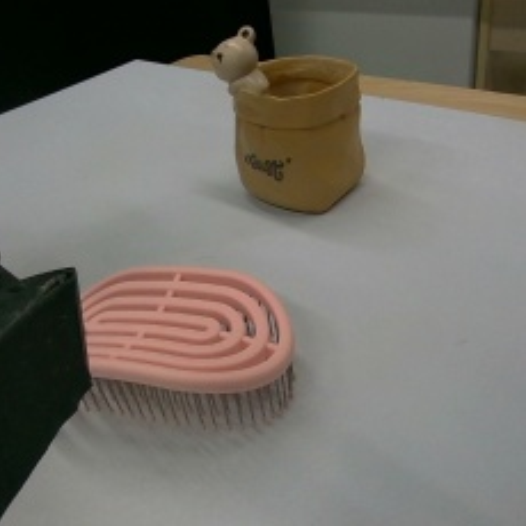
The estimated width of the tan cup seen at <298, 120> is 7.5 centimeters.
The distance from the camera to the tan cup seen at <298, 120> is 27.5 centimeters.
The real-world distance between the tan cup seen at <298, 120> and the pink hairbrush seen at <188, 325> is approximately 13.4 centimeters.
